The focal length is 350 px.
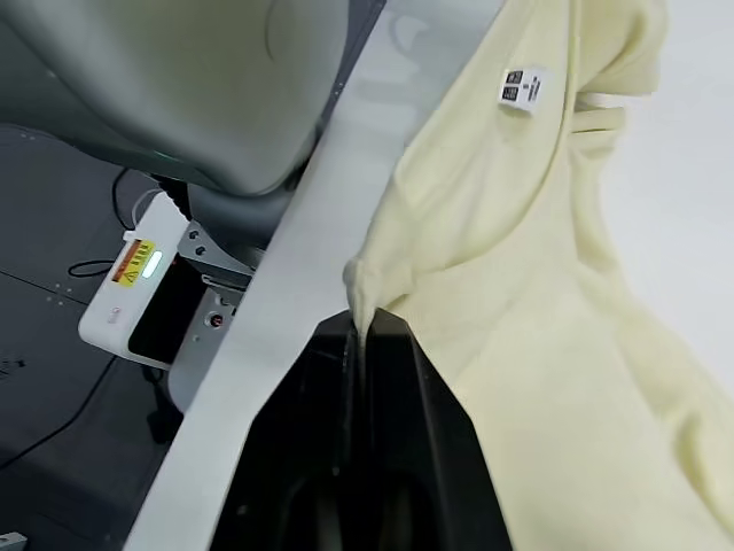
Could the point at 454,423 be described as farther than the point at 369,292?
No

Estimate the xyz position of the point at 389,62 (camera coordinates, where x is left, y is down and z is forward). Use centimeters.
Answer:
(-1.6, -16.0, 24.1)

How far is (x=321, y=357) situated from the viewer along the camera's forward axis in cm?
7.0

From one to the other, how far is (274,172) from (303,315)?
0.069 m

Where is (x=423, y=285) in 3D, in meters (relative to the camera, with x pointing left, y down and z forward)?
(-0.021, -0.003, 0.127)

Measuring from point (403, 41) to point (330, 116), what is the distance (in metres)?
0.086

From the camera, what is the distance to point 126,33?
0.275ft

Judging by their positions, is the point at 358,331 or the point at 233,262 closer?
the point at 358,331

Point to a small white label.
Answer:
(518, 87)

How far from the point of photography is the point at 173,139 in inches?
4.38

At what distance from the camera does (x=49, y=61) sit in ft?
0.263

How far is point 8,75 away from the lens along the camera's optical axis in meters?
0.087

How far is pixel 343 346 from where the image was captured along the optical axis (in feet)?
0.235

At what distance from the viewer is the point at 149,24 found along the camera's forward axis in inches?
3.41

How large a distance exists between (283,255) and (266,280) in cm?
1.7

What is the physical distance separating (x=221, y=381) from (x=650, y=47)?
0.892ft

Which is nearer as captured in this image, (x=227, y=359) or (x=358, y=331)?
(x=358, y=331)

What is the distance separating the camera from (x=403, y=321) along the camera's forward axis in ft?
0.260
